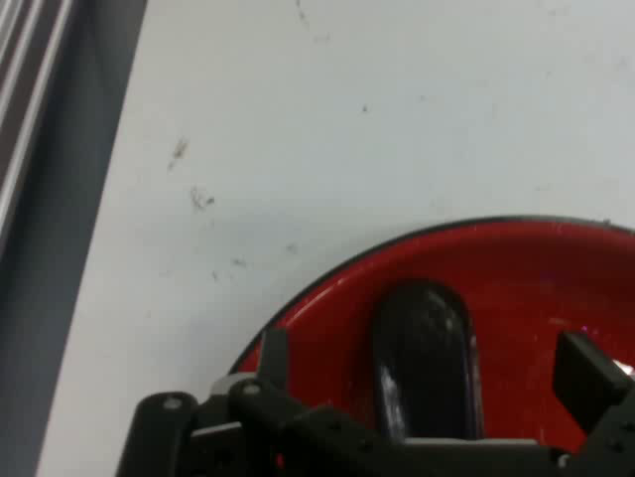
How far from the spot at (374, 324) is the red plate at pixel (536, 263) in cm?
7.0 cm
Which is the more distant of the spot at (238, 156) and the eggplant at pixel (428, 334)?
The spot at (238, 156)
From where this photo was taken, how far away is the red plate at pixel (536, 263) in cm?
23.9 cm
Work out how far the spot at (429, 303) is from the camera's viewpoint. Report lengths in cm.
22.2 cm
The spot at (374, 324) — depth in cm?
22.5 cm
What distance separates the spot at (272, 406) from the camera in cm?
12.3 cm
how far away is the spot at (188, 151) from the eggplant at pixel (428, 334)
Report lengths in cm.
18.5 cm
